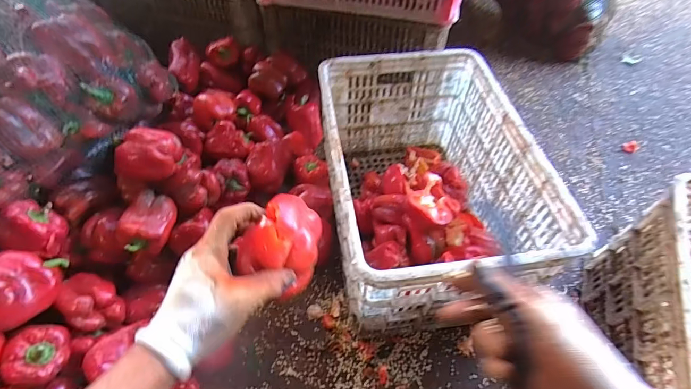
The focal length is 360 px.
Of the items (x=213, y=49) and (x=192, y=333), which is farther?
(x=213, y=49)

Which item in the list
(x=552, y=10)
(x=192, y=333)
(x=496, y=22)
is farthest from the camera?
(x=496, y=22)

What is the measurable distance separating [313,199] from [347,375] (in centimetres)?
34.9

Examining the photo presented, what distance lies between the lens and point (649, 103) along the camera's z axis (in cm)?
100.1

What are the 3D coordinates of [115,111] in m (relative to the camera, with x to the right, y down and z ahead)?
(-0.456, -0.164, 0.714)

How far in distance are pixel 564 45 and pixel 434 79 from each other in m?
0.61

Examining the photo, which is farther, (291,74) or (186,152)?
(291,74)

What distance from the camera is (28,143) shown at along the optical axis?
2.086 ft

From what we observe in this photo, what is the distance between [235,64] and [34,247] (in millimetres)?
653

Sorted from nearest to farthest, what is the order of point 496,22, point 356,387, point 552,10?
1. point 356,387
2. point 552,10
3. point 496,22

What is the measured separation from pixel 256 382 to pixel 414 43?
0.82 m

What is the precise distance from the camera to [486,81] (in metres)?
0.73

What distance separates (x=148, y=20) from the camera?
3.654 ft

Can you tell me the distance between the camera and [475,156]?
0.80 m

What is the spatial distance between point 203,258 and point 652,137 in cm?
112.9

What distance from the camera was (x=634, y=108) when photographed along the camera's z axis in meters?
1.00

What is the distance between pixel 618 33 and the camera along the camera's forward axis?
48.20 inches

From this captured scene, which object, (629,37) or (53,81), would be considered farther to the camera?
(629,37)

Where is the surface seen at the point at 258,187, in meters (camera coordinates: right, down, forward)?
(-0.191, -0.016, 0.787)

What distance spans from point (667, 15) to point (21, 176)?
1.90 meters

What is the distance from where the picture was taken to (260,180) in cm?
78.5

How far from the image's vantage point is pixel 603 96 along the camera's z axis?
103.9cm

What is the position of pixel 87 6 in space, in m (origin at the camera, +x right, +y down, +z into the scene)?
(-0.572, -0.418, 0.799)
